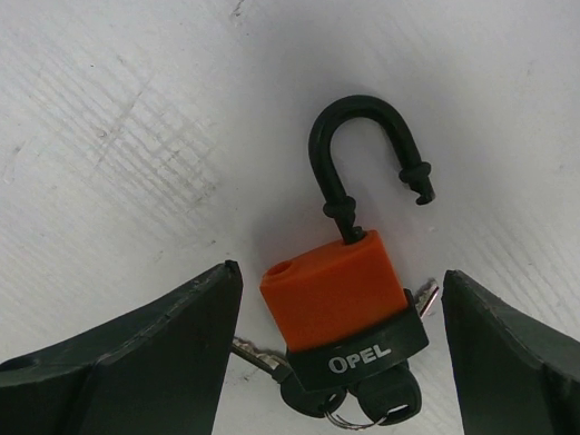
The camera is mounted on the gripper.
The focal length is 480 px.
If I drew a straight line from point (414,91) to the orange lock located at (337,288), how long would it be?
~6.5 centimetres.

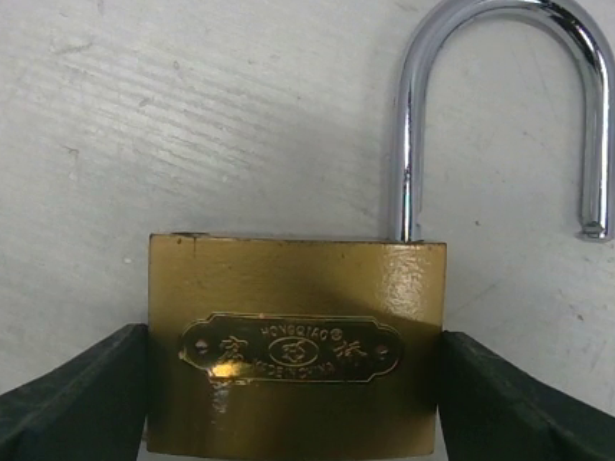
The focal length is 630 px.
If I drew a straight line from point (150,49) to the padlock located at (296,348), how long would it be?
~7.6 centimetres.

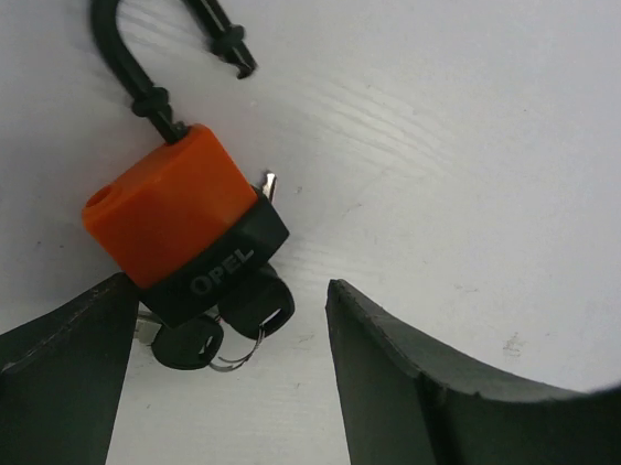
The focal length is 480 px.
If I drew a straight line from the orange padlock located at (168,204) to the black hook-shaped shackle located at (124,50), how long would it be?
~4.0 centimetres.

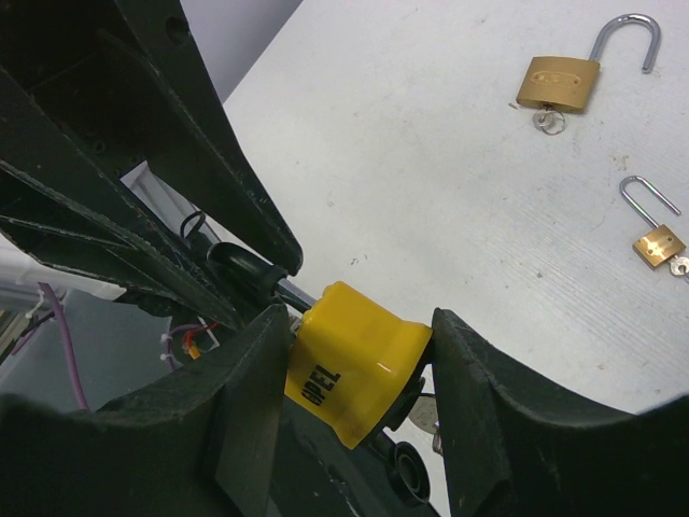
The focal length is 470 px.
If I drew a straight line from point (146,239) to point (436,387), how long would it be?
~8.8 centimetres.

